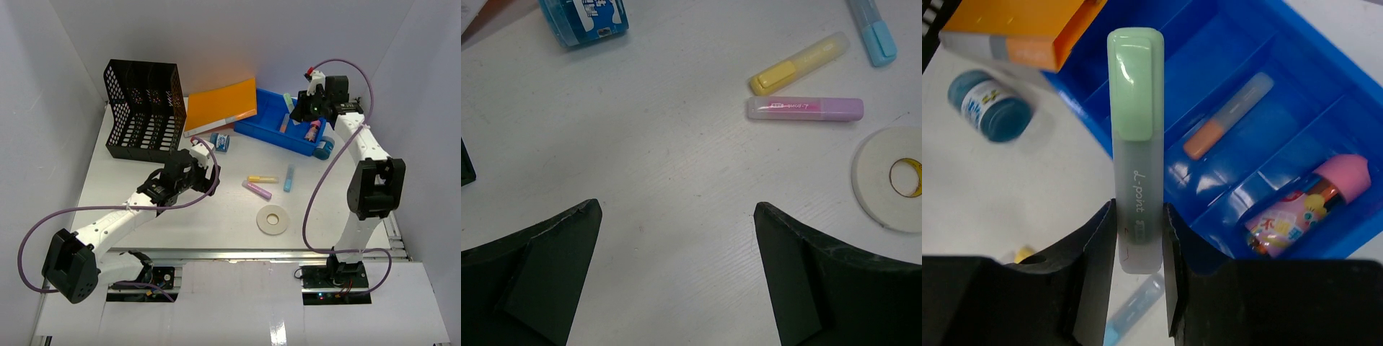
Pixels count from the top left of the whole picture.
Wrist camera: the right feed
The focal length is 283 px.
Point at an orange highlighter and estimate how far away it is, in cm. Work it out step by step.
Location: (1228, 115)
Opposite edges: (1187, 154), (1268, 75)
Span in the image = sqrt((1268 - 1187)^2 + (154 - 75)^2) = 113 px
Physical span ≈ 12.1 cm
Distance = focal length * physical span / span in the image = 283 * 12.1 / 113 = 30.3 cm
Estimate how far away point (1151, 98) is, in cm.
11.7
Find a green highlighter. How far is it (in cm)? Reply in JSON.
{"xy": [1136, 108], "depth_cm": 11.8}
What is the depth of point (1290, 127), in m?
0.301
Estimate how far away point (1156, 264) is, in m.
0.148
